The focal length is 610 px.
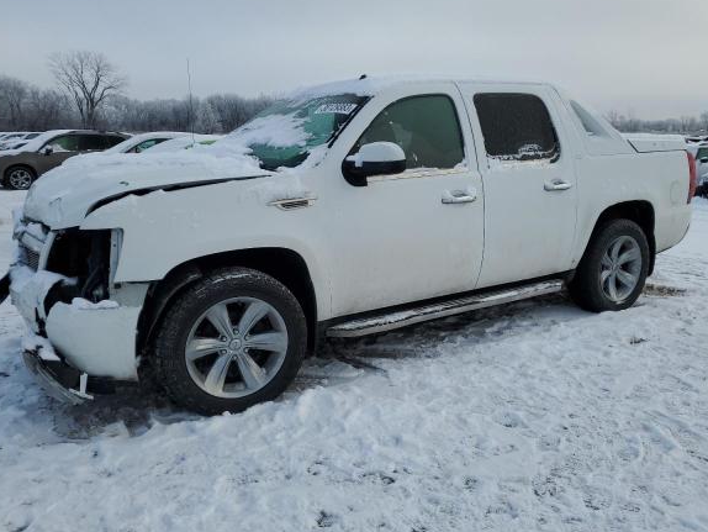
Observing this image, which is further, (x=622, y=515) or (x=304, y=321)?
(x=304, y=321)

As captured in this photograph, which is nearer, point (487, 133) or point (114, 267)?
point (114, 267)

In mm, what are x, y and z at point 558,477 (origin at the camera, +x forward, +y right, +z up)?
(2675, 902, -932)

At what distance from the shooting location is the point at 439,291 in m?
3.99

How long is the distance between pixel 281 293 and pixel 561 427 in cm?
163

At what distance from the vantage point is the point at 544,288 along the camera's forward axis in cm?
450

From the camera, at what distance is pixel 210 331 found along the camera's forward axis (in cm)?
330

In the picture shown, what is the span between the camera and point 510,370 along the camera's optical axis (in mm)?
3826

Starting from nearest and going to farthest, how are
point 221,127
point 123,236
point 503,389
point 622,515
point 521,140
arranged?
point 622,515 → point 123,236 → point 503,389 → point 521,140 → point 221,127

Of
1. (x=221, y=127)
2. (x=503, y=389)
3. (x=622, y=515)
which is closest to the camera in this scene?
(x=622, y=515)

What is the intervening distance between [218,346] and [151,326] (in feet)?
1.18

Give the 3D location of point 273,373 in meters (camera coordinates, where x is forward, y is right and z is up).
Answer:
(3.40, -0.45, -0.60)

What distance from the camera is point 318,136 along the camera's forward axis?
3762 millimetres

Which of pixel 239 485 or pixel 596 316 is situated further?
pixel 596 316

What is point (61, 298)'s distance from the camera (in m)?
3.08

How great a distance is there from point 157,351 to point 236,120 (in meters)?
33.0

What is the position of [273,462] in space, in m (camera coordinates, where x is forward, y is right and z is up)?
(2.82, -0.37, -0.91)

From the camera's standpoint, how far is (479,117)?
4.13 metres

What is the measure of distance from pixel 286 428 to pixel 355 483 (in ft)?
1.95

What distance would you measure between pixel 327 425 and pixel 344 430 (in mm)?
109

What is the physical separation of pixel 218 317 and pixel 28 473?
1103 millimetres

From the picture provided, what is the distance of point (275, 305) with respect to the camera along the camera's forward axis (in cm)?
333

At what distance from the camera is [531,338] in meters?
4.40
